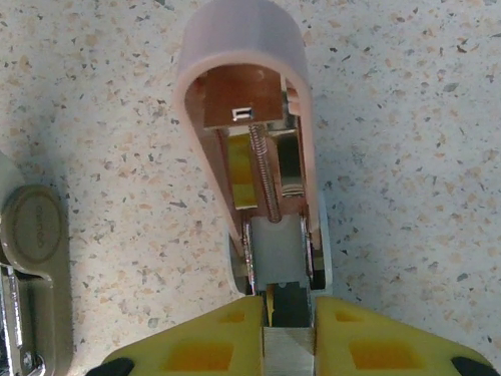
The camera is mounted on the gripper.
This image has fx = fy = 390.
Looking down the gripper's axis, the fingertips are behind the stapler near [16, 289] by 16 mm.
The stapler near [16, 289] lies to the gripper's left.
